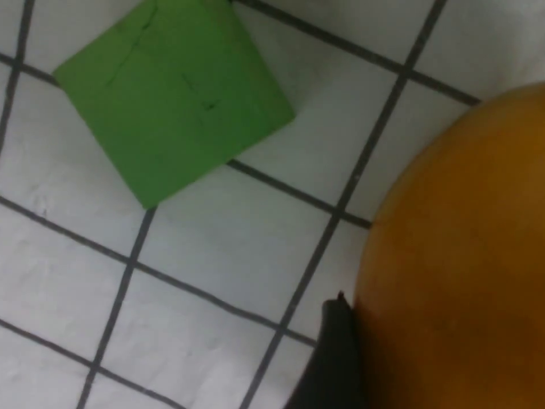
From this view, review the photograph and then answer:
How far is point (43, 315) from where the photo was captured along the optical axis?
160 millimetres

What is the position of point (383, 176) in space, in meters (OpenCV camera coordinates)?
(0.029, -0.007, 0.134)

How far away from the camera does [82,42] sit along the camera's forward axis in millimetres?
138

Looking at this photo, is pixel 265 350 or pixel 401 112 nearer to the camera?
pixel 401 112

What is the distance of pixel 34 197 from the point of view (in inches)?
5.94

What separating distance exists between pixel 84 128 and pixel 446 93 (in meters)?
0.10

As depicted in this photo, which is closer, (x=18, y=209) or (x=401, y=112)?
(x=401, y=112)

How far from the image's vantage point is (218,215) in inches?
5.68

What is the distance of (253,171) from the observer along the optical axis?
0.14 meters

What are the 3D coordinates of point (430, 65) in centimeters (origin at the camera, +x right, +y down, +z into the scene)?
(3.9, -3.4, 12.7)

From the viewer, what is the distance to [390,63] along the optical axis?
0.421 ft

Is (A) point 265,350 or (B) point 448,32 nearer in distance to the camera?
(B) point 448,32

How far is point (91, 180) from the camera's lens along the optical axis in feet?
0.48

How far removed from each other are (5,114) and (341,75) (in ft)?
0.30

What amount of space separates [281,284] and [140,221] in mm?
43

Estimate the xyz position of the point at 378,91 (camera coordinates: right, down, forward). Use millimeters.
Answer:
(27, -28, 130)

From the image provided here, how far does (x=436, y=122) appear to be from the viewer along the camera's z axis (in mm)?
130

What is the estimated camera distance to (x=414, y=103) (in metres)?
0.13

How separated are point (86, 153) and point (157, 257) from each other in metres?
0.04

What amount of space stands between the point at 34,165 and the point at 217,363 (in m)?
0.08

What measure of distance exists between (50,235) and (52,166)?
0.02 metres
